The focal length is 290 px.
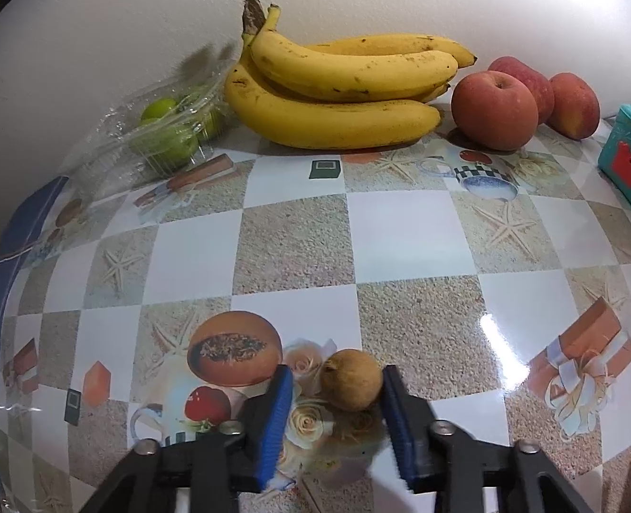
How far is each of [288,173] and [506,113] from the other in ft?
0.55

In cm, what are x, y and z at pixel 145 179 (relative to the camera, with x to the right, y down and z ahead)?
(-16.3, -7.9, 24.1)

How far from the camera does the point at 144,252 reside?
18.3 cm

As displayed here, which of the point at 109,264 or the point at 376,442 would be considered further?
the point at 109,264

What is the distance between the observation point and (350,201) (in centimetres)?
17.7

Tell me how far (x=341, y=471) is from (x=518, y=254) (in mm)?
152

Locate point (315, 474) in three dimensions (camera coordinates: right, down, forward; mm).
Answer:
(-1, 93, 100)

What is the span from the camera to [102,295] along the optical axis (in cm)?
17.0

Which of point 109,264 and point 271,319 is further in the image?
point 109,264

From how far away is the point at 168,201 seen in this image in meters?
0.21

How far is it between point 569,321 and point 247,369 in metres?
0.18

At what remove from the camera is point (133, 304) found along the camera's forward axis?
6.38 inches

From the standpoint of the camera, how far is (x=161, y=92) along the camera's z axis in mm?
273

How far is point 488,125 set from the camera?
0.578 ft

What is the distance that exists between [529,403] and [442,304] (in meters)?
0.07

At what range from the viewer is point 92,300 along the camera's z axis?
170mm

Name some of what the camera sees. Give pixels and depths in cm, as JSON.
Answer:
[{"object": "small brown fruit", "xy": [351, 380], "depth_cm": 10.3}, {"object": "table", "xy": [413, 227], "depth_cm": 16.1}]

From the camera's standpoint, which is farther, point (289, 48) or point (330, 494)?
point (289, 48)
